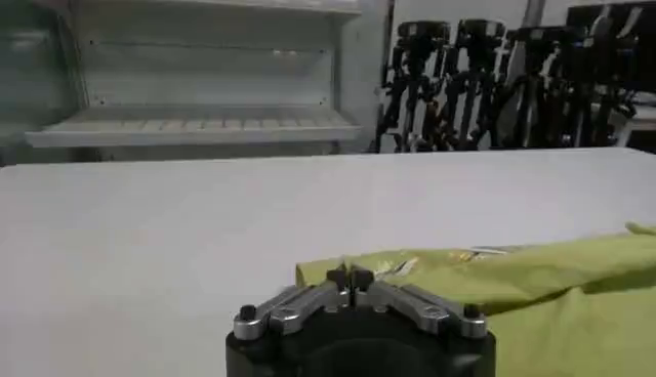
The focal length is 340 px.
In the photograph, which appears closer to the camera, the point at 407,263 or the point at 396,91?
the point at 407,263

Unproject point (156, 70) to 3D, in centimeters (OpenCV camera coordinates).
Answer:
(-60.8, -43.2, 118.2)

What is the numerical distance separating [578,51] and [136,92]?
1583 millimetres

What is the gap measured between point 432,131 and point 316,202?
0.838 metres

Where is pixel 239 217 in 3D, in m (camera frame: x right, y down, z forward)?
(-0.102, 0.028, 0.383)

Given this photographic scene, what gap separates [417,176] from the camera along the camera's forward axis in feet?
1.733

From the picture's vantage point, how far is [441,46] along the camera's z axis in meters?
1.053

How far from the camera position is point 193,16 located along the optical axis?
1.151 metres

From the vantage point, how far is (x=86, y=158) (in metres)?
1.196

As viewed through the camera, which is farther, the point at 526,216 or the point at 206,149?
the point at 206,149

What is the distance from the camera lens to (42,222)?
35.5 cm

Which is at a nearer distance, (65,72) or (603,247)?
(603,247)

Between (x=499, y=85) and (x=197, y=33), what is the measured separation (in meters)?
1.240

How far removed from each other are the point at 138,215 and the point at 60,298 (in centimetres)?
13.4

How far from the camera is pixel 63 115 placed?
1.050m

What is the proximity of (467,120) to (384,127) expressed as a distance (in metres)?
0.323

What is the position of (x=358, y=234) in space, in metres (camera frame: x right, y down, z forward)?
(0.031, 0.044, 0.363)

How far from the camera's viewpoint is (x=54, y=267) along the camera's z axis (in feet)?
0.944

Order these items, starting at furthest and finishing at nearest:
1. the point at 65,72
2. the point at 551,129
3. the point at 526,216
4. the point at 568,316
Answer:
1. the point at 551,129
2. the point at 65,72
3. the point at 526,216
4. the point at 568,316

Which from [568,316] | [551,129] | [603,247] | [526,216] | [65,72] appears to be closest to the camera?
[568,316]

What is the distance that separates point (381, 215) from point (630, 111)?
136.8 cm

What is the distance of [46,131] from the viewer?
0.899 meters

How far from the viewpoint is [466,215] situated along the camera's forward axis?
0.412 metres
